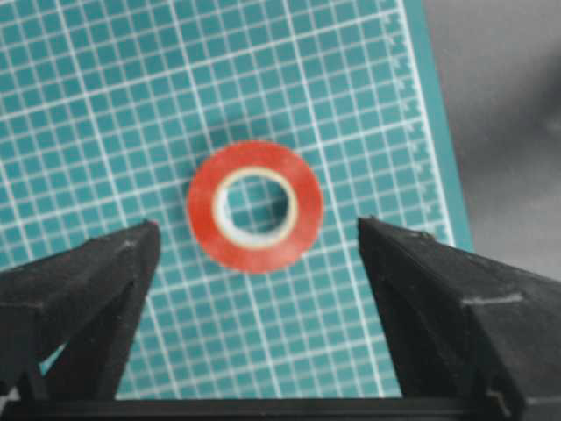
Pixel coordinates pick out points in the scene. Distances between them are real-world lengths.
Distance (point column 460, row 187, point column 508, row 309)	19 centimeters
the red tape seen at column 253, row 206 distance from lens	27 centimeters
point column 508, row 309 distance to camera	9 centimeters
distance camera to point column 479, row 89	26 centimeters
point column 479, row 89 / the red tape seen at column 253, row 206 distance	12 centimeters
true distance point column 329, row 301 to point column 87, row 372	17 centimeters
